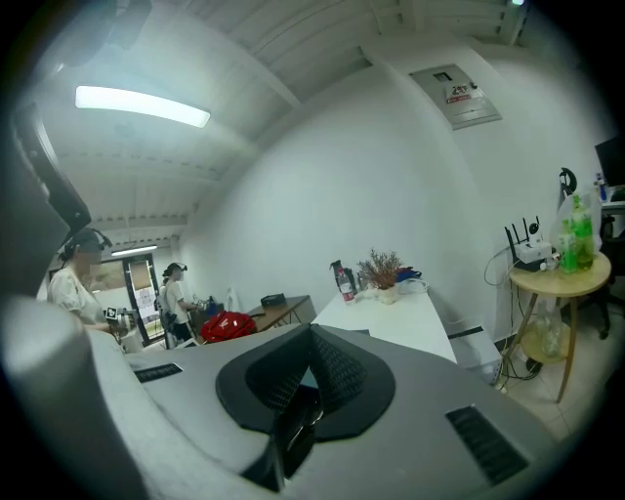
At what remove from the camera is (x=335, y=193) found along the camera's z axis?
4.531ft

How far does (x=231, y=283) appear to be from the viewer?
2.43 meters

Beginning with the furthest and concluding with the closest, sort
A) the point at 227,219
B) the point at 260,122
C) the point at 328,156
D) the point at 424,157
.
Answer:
the point at 227,219 → the point at 260,122 → the point at 328,156 → the point at 424,157

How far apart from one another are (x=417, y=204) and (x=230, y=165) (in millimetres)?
2750

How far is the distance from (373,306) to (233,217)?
2.31 m

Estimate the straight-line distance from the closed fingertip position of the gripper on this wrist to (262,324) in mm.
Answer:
1194

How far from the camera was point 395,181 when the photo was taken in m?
1.10

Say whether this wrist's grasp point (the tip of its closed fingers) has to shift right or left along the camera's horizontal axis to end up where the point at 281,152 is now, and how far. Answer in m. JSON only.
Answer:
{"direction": "left", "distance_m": 0.348}

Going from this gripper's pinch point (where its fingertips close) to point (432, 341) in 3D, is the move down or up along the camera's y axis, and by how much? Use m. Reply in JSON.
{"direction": "down", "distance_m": 0.235}

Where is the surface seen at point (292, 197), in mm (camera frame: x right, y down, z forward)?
(-203, -630, 1623)

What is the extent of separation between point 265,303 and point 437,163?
2.25 m

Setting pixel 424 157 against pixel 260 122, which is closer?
pixel 424 157

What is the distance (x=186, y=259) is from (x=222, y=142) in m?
3.55

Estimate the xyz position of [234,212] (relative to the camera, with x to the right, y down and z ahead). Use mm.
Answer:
(-1202, -647, 2173)

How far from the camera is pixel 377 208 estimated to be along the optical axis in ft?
3.97

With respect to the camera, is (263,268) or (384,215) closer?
(384,215)

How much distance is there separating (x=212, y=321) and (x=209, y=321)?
0.04 metres

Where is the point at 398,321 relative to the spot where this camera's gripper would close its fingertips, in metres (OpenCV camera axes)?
(0.391, 0.245, 0.446)

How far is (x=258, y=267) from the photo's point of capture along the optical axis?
6.651 feet

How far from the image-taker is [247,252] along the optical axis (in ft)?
6.91

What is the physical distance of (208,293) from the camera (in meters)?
3.02

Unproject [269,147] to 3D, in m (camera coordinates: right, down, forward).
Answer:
(-0.555, -1.417, 1.716)

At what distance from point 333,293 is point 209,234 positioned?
8.886ft

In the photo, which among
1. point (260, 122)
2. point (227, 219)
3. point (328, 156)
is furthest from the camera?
point (227, 219)

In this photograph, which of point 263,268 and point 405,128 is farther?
point 263,268

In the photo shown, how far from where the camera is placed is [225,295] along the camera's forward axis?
2.61 metres

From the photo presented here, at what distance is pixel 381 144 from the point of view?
3.605ft
